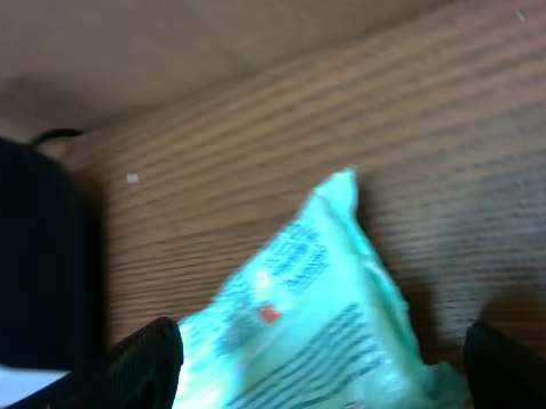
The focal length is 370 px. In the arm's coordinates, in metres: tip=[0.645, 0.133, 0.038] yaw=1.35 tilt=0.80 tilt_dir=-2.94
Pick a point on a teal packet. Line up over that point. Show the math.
Teal packet: pixel (299, 341)
Spot straight below the gripper: (336, 336)
Offset right in the image ≈ -0.013 m
Offset up in the image ≈ -0.002 m
Image right, in the arm's axes = (cos(yaw), sin(yaw)) = (cos(1.35), sin(1.35)) = (0.219, 0.976)
Image up, in the arm's axes = (-sin(yaw), cos(yaw)) = (-0.976, 0.219)
Move = offset right * image right + offset up * image up = -0.013 * (0.219, 0.976) + (-0.002) * (-0.976, 0.219) = (-0.001, -0.013) m
Target = tip + move = (0.645, 0.133) + (-0.001, -0.013) = (0.644, 0.120) m
Length of the move = sqrt((-0.001)^2 + (-0.013)^2) = 0.013 m
Lined up already (within 0.02 m)? 0.013 < 0.02, so yes
